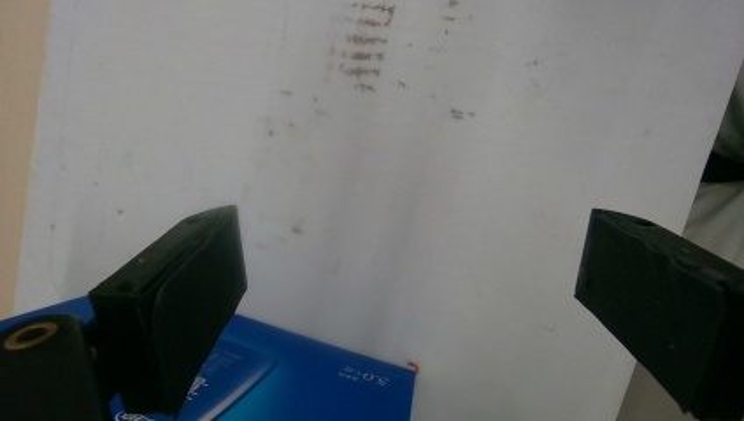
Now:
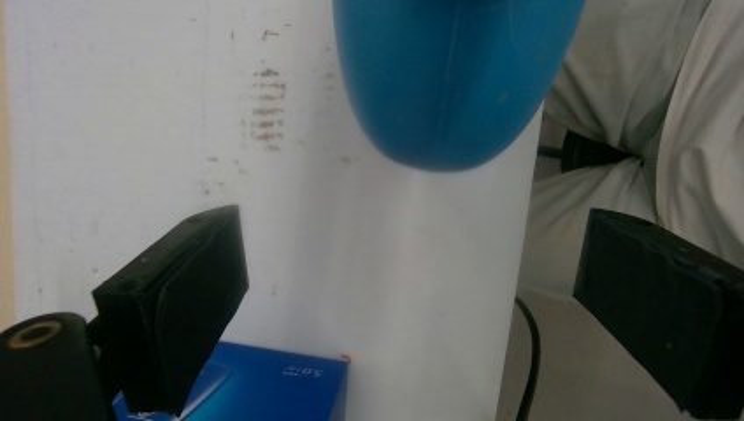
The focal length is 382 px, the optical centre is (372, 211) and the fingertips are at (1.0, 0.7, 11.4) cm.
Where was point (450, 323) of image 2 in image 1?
[558, 341]
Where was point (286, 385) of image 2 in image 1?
[343, 390]
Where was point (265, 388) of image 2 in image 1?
[319, 392]
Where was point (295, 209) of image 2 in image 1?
[380, 168]
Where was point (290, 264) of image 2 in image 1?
[362, 237]
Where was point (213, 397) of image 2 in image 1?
[253, 391]
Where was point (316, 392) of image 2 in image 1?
[378, 404]
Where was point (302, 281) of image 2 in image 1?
[374, 262]
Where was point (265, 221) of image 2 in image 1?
[339, 179]
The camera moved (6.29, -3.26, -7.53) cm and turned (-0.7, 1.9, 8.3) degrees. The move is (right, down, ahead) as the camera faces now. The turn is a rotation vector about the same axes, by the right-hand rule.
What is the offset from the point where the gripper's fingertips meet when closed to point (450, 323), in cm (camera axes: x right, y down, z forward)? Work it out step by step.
Same point in image 1: (558, 341)
Lens distortion: small
With the camera's turn undone = (558, 341) rotated by (0.7, -1.9, -8.3) degrees = (558, 307)
Shift in x = 558 - 450 = 108 px
Pixels from centre = 558 - 372 = 186 px
Depth = (focal length × move right - pixels from centre × move ahead) / shift = (382 × 6.29 - 186 × (-7.53)) / 108 = (2402.78 - (-1400.58)) / 108 = 3803.36 / 108 = 35.2 cm
Right of the camera = (x - centre x) × depth / focal length = (450 - 372) × 35.2 / 382 = 7.2 cm
Down from the camera = (y - centre y) × depth / focal length = (323 - 211) × 35.2 / 382 = 10.3 cm
From the fingertips = (right, down, depth) - fingertips = (7.2, 10.3, 35.2) - (1.0, 0.7, 11.4) = (6.2, 9.6, 23.8) cm
Is that point where the fingertips would close? no
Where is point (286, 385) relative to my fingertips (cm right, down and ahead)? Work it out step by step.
Same point in image 1: (343, 390)
Lens distortion: small
With the camera's turn undone = (343, 390) rotated by (0.7, -1.9, -8.3) degrees = (356, 388)
Shift in x = 356 - 286 = 70 px
Pixels from centre = 356 - 372 = -16 px
Depth = (focal length × move right - pixels from centre × move ahead) / shift = (382 × 6.29 - (-16) × (-7.53)) / 70 = (2402.78 - 120.48) / 70 = 2282.3 / 70 = 32.6 cm
Right of the camera ≈ -7.3 cm
Down from the camera ≈ 15.0 cm
From the fingertips = (right, down, depth) - fingertips = (-7.3, 15.0, 32.6) - (1.0, 0.7, 11.4) = (-8.3, 14.3, 21.2) cm
Is that point where the fingertips would close? no
